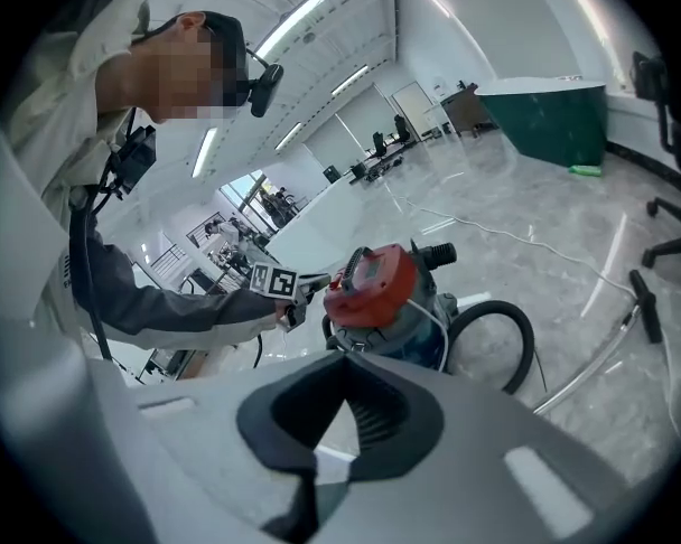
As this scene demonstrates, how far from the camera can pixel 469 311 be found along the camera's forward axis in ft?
1.259

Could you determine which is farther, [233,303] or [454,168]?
[454,168]

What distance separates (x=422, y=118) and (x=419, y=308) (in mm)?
6370

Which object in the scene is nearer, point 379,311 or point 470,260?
point 379,311

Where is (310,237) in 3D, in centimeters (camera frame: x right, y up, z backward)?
(-28.2, 32.2, -156.3)

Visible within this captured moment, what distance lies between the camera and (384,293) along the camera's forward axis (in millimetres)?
322

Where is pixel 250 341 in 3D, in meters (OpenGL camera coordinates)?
(-1.033, -0.803, -1.742)

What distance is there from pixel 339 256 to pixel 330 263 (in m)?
0.127

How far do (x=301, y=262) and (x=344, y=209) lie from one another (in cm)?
83.4

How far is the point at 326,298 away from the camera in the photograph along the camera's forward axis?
47.5 cm

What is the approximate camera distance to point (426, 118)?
355.7 cm

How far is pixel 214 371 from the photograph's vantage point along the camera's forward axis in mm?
1887

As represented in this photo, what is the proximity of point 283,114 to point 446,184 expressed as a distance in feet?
15.352

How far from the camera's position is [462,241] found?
0.794 metres

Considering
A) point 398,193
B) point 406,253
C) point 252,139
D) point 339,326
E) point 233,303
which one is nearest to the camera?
point 233,303

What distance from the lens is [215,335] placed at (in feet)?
0.827

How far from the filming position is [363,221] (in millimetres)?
2077

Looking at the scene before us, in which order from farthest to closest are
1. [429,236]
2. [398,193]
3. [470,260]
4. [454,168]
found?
[398,193] → [454,168] → [429,236] → [470,260]

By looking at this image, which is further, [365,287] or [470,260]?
[470,260]

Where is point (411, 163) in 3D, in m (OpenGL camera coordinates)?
(1.377, 2.113, -2.785)

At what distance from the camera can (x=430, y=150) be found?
2.726m

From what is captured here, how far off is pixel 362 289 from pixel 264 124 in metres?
5.137

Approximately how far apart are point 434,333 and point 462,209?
1.002 metres
